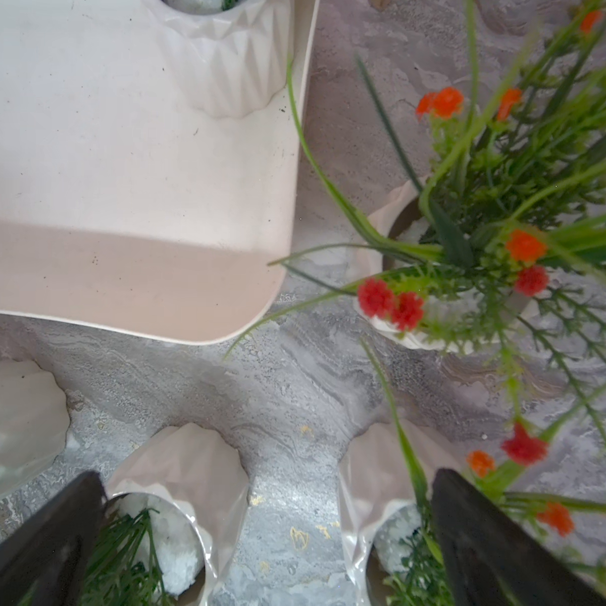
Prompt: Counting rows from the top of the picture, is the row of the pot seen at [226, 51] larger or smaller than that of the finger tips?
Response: smaller

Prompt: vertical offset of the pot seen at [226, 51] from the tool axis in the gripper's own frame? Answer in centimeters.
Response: 11.7 cm up

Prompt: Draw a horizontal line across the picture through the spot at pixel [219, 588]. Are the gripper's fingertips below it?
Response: no

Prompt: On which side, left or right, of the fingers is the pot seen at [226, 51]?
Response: left

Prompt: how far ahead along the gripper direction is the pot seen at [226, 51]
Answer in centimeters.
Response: 16.4 cm

